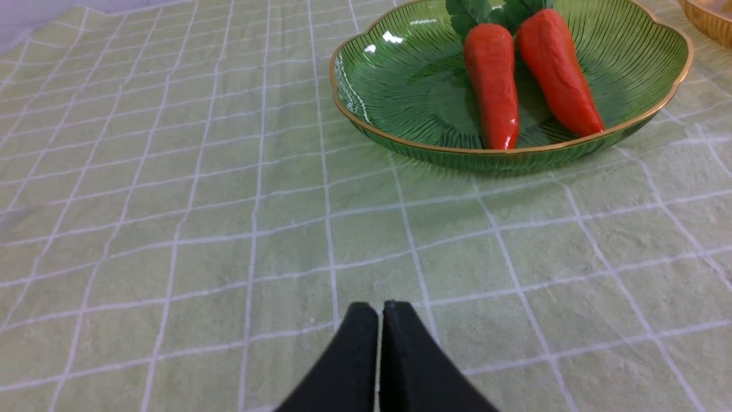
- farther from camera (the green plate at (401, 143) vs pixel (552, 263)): The green plate at (401, 143)
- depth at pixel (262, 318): 27.6 cm
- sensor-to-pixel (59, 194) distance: 39.0 cm
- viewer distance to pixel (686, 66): 33.0 cm
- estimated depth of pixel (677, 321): 24.2 cm
